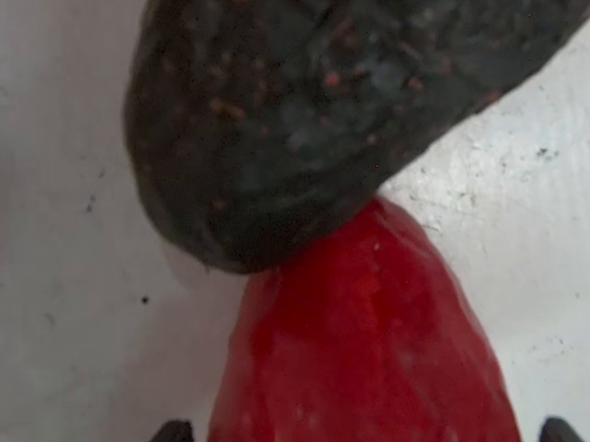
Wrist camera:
**How far off is pixel 468,169 from pixel 528,239 in inches?**
0.9 inches

**From where the camera sits, does pixel 528,239 lie nearer than pixel 64,140?**
no

**What is the depth value of pixel 47,81 in inches?**
3.8 inches

**Pixel 47,81 to pixel 564,160, how far in inches?**
4.2 inches

